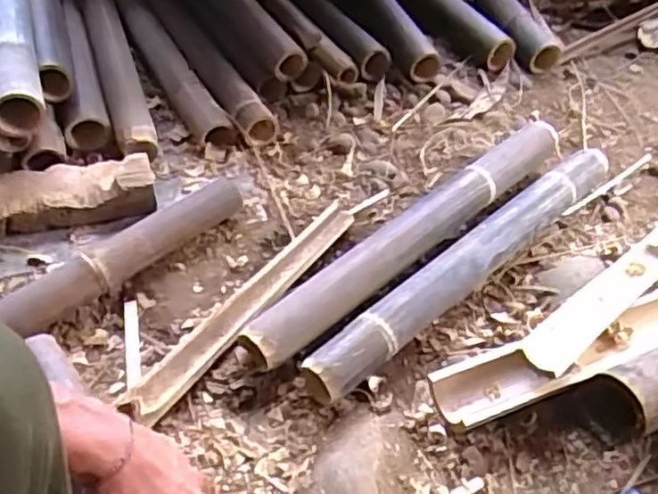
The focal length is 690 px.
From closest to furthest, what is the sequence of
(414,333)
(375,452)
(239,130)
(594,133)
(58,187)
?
(375,452) → (414,333) → (58,187) → (239,130) → (594,133)

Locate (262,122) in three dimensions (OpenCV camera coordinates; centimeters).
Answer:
(-10.3, -19.3, 107.3)

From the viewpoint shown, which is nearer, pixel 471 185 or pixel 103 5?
pixel 471 185

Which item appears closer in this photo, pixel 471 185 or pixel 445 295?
pixel 445 295

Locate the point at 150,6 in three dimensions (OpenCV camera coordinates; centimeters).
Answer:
(-32.1, -43.1, 124.2)

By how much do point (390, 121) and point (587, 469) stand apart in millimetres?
632

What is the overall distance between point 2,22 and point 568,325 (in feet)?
2.936

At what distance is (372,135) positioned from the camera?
1119mm

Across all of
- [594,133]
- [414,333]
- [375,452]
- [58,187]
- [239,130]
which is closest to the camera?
[375,452]

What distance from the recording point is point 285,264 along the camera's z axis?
0.879 meters

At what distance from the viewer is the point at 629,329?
2.725 feet

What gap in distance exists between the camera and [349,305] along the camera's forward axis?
0.839 meters

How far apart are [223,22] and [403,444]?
2.642 feet

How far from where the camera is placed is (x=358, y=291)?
2.786ft

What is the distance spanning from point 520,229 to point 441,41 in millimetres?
544

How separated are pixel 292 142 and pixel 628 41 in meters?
0.743

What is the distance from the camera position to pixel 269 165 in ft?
3.464

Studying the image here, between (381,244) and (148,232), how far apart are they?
0.299 meters

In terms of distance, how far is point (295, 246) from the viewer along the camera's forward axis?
90.5 cm

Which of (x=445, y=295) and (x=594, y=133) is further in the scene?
(x=594, y=133)

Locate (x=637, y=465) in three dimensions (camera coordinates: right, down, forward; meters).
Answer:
(0.321, 0.228, 0.722)

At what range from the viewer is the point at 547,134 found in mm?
1033

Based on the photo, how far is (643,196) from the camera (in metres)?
1.072
